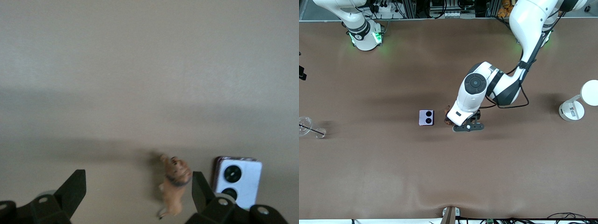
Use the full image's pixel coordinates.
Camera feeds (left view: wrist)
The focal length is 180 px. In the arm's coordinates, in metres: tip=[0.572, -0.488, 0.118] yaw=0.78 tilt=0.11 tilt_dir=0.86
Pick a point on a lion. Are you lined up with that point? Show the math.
Lion: pixel (175, 189)
Spot straight below the gripper: (136, 147)
Gap right in the picture ~ 0.049 m
Gap up in the picture ~ -0.047 m
Picture right, in the arm's axes = (cos(yaw), sin(yaw)) = (cos(0.78), sin(0.78)) = (0.711, 0.703)
Picture up, in the arm's axes = (-sin(yaw), cos(yaw)) = (-0.703, 0.711)
Move = gap right * picture right + gap up * picture up = 0.049 * (0.711, 0.703) + (-0.047) * (-0.703, 0.711) = (0.068, 0.001) m
New position = tip + move = (0.572, -0.488) + (0.068, 0.001) = (0.640, -0.487) m
Distance to move = sqrt(0.068**2 + 0.001**2) = 0.068 m
Lined up (within 0.02 m)? 0.068 >= 0.02, so no
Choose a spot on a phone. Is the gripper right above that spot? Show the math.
Phone: pixel (236, 180)
Spot straight below the gripper: (136, 147)
Gap right in the picture ~ 0.157 m
Gap up in the picture ~ -0.059 m
Picture right, in the arm's axes = (cos(yaw), sin(yaw)) = (cos(0.78), sin(0.78)) = (0.711, 0.703)
Picture up, in the arm's axes = (-sin(yaw), cos(yaw)) = (-0.703, 0.711)
Move = gap right * picture right + gap up * picture up = 0.157 * (0.711, 0.703) + (-0.059) * (-0.703, 0.711) = (0.153, 0.068) m
New position = tip + move = (0.572, -0.488) + (0.153, 0.068) = (0.725, -0.420) m
Distance to move = sqrt(0.153**2 + 0.068**2) = 0.167 m
Lined up (within 0.02 m)? 0.167 >= 0.02, so no
